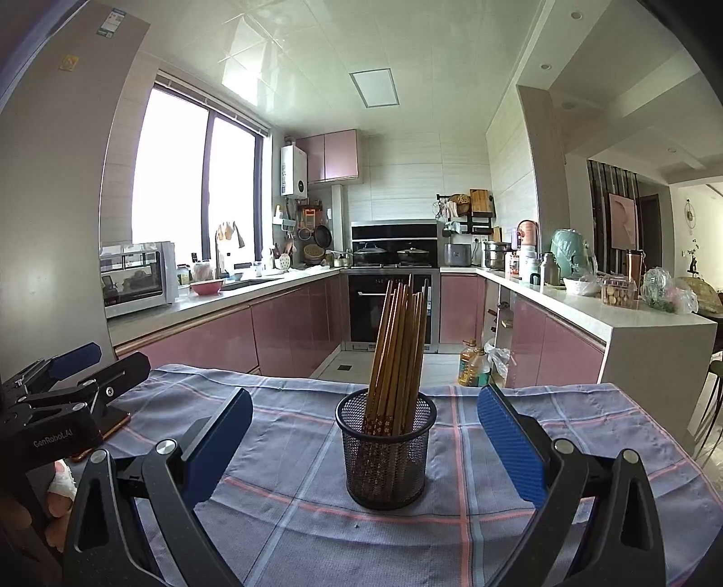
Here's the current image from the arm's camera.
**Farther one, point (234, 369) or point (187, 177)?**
Point (187, 177), it's more distant.

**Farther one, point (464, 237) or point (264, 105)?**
Point (464, 237), it's more distant.

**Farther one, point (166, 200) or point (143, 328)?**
Point (166, 200), it's more distant.

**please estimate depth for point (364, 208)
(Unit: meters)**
2.87m or so.

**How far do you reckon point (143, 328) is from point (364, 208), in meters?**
2.61m

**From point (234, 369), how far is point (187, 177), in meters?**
That's roughly 1.36m.

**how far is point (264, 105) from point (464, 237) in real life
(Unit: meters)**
Roughly 2.32m in a straight line.

